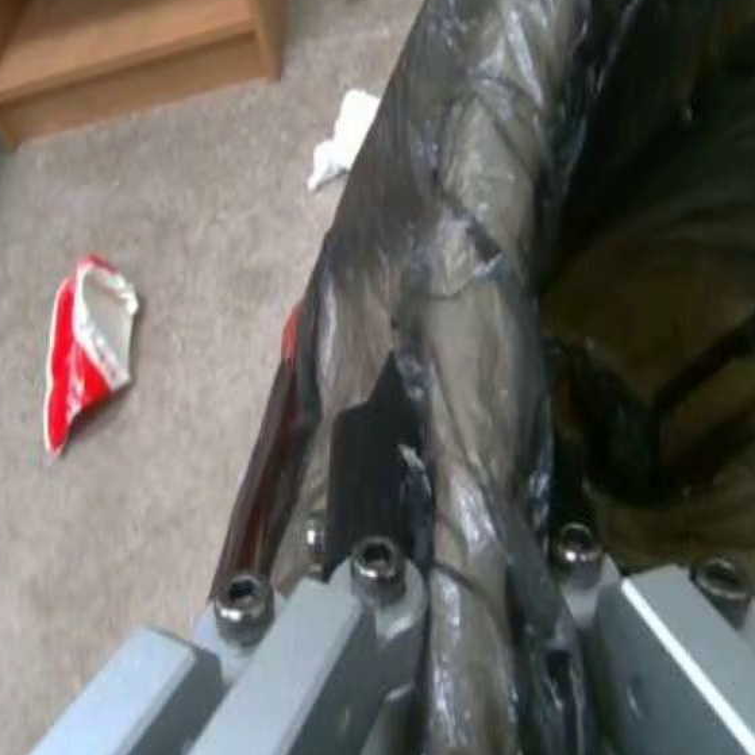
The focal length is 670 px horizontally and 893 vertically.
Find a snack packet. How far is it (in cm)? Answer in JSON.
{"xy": [87, 349], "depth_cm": 63.4}
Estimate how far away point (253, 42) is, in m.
0.839
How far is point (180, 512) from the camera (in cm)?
59.9
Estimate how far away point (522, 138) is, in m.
0.119
